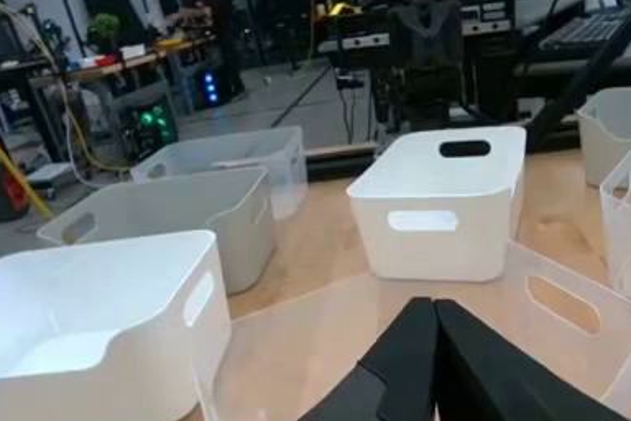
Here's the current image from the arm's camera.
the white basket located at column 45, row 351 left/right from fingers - left: 293 mm
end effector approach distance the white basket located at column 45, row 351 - 286 mm
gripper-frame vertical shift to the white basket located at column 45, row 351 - down: 186 mm
